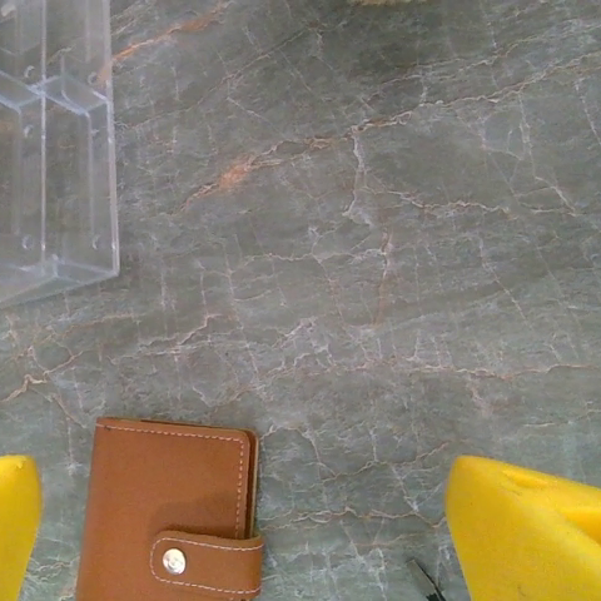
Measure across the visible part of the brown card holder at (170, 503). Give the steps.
Physical size ~ 7.3 cm
Edge pixels: (86, 509), (253, 516)
Size in the image = sqrt((253 - 86)**2 + (516 - 509)**2) = 167 px
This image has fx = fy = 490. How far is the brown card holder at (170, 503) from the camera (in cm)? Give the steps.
Distance = focal length * physical size / size in the image = 490 * 7.3 / 167 = 21.4 cm
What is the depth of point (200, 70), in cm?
26.7
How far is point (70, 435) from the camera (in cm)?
24.4
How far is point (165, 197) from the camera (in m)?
0.256
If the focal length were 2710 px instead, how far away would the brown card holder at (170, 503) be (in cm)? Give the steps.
Distance = focal length * physical size / size in the image = 2710 * 7.3 / 167 = 118.5 cm
